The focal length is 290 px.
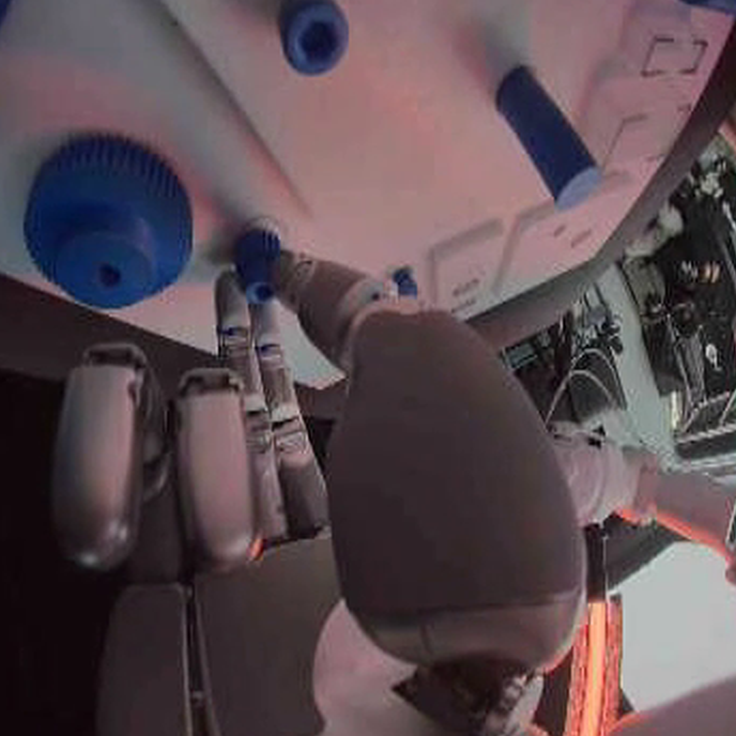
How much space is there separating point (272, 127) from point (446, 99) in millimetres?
55

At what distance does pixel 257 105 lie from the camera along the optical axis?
61mm

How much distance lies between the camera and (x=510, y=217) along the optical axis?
0.169 metres

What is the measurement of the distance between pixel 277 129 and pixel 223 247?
5.9cm

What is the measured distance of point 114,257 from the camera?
6.4 cm

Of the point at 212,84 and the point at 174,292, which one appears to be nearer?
the point at 212,84

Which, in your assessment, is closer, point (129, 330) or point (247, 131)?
point (247, 131)

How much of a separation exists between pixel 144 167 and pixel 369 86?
0.068 m

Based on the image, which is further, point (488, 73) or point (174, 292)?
point (174, 292)

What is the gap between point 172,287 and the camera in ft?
0.387

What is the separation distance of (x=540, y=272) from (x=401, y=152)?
0.781ft

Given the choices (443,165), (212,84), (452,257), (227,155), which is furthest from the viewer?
(452,257)

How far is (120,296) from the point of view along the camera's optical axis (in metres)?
0.078

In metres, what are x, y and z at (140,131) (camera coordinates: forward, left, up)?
(0.056, 0.065, 0.057)

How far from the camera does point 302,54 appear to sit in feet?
0.138

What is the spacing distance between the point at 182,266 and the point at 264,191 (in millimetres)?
39

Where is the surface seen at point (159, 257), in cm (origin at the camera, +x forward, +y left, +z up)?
(7.9, 7.1, 3.1)

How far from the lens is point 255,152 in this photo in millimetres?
82

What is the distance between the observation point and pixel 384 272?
18.0 centimetres

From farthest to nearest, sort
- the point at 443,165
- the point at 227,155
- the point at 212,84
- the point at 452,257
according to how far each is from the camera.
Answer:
the point at 452,257 → the point at 443,165 → the point at 227,155 → the point at 212,84

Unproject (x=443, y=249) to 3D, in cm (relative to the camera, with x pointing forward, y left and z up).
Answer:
(17.4, -4.9, 6.0)

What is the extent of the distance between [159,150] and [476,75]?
0.332 feet

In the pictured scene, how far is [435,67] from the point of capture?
66mm
